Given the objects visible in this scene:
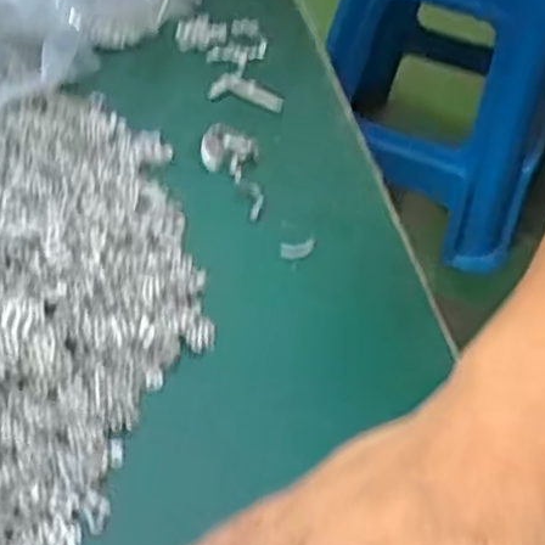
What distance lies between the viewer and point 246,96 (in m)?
0.465

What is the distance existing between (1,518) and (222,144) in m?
0.212

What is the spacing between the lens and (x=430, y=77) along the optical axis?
156.6 centimetres

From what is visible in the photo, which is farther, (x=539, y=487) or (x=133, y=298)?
(x=133, y=298)

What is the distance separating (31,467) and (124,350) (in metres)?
0.059

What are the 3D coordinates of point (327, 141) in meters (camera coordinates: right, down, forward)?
(0.027, -0.066, 0.453)

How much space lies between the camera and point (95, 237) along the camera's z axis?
345mm

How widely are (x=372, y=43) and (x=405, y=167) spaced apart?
18.5cm

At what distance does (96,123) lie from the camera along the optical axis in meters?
0.430

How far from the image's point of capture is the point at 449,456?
272 mm

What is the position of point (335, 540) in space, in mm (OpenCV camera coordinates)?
(17, 75, 251)

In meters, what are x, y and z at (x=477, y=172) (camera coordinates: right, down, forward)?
(0.292, -0.145, 1.312)

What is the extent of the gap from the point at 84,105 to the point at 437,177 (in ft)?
3.067

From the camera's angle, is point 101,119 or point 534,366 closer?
point 534,366

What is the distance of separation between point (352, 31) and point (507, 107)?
24.1cm

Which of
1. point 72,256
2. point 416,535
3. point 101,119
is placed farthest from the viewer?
point 101,119

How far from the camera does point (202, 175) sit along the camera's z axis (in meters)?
0.418

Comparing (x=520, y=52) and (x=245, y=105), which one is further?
(x=520, y=52)

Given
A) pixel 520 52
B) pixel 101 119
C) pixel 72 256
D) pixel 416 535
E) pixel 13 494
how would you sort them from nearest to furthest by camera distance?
1. pixel 416 535
2. pixel 13 494
3. pixel 72 256
4. pixel 101 119
5. pixel 520 52

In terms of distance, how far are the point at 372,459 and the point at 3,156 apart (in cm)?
19.7

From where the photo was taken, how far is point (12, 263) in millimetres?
312

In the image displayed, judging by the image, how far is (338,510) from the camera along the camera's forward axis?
261 mm

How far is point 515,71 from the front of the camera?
123.8 cm
